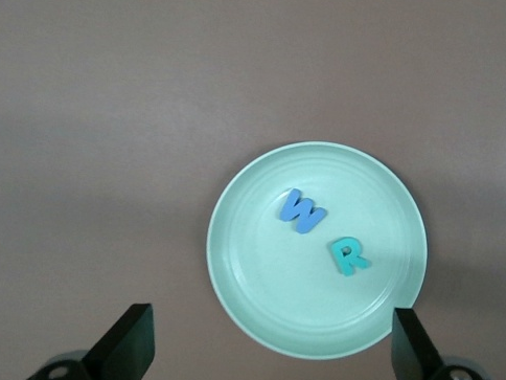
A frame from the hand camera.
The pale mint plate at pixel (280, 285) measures 20.0 centimetres across.
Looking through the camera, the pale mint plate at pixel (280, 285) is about 39.2 centimetres away.
